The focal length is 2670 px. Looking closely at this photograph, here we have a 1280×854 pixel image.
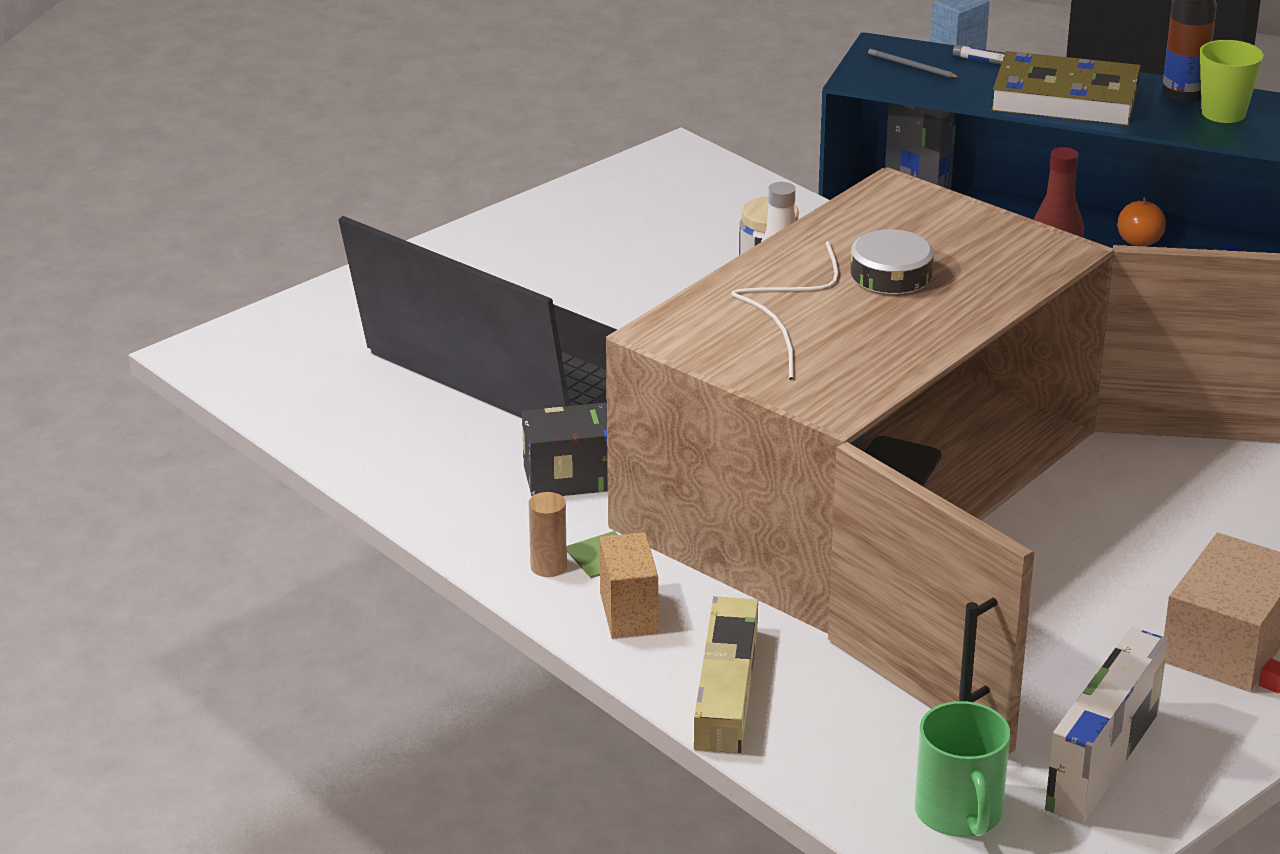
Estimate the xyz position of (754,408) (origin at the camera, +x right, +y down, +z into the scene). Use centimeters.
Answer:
(11.0, -1.8, 257.6)

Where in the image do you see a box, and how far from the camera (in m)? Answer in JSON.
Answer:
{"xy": [726, 675], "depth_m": 2.525}

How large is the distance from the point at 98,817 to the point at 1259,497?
68.29 inches

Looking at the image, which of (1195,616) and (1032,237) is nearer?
(1195,616)

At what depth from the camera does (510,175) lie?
534.7 centimetres

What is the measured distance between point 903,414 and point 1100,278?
0.900ft

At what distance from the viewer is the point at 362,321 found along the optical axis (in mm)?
3064

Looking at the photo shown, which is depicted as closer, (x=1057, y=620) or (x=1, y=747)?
(x=1057, y=620)

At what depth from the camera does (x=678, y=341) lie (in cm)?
267.1

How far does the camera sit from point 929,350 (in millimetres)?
2655

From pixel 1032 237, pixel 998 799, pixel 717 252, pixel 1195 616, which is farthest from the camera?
pixel 717 252

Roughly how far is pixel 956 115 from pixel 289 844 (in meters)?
1.40

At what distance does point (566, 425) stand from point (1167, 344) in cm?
65.4

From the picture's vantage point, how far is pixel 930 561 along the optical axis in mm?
2463

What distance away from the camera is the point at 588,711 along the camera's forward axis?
3.92 meters

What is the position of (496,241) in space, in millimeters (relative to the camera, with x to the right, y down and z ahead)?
(-178, -231, 3320)

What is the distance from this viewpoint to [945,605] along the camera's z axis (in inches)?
97.24

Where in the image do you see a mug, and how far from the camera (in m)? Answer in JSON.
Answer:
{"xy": [961, 768], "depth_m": 2.351}

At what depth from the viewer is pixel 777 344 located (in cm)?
266.5
